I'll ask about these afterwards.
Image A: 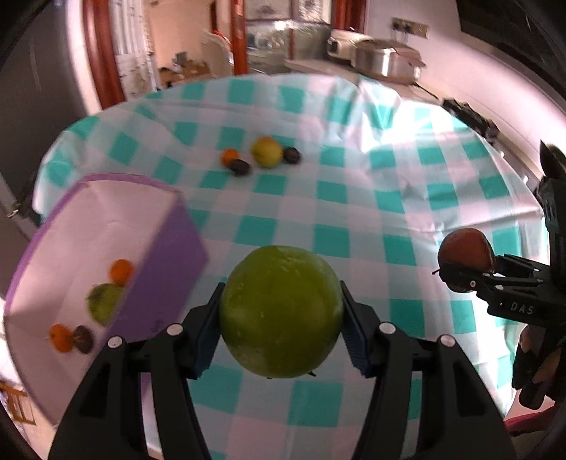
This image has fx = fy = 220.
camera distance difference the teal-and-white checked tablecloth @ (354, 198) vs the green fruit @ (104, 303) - 19 centimeters
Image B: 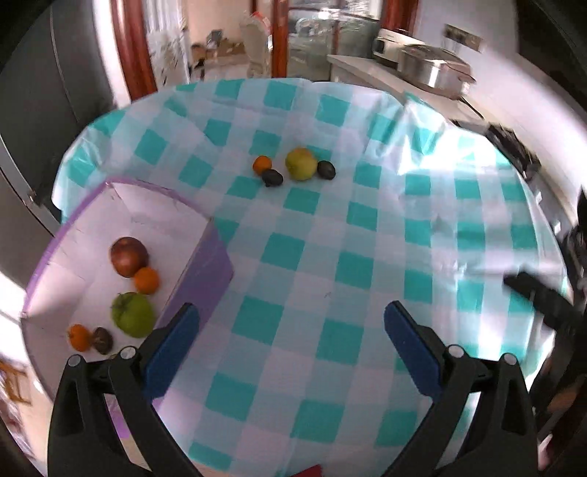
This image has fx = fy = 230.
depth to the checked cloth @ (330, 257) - 34 centimeters
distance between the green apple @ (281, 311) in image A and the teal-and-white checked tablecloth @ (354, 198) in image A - 33 centimeters
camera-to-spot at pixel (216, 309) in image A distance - 9 centimeters
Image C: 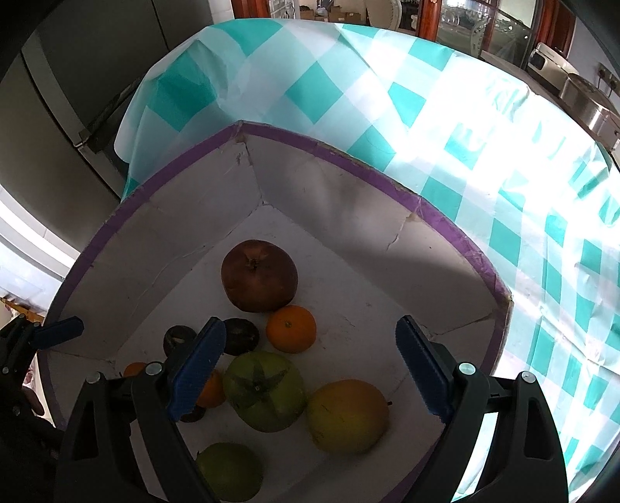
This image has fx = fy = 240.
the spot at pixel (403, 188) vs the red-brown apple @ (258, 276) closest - The spot at pixel (403, 188)
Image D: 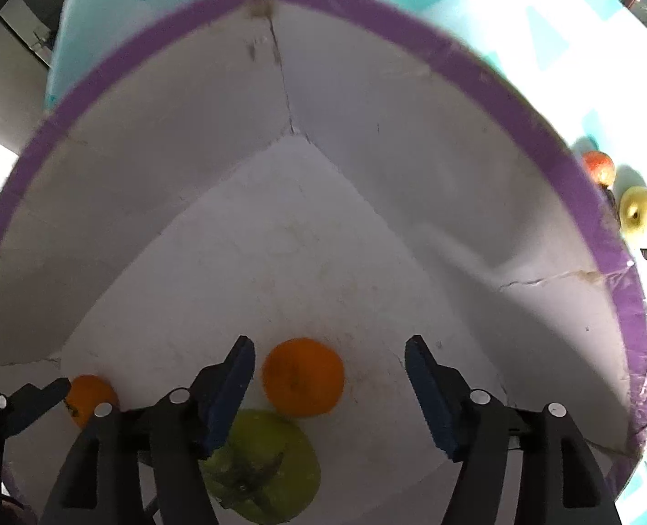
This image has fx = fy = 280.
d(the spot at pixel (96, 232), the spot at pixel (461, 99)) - 18 centimeters
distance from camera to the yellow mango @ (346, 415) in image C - 13 centimeters
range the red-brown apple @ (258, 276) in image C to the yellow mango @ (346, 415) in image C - 12 centimeters
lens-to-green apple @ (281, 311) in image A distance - 8 centimeters
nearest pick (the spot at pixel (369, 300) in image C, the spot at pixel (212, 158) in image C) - The spot at pixel (212, 158) in image C
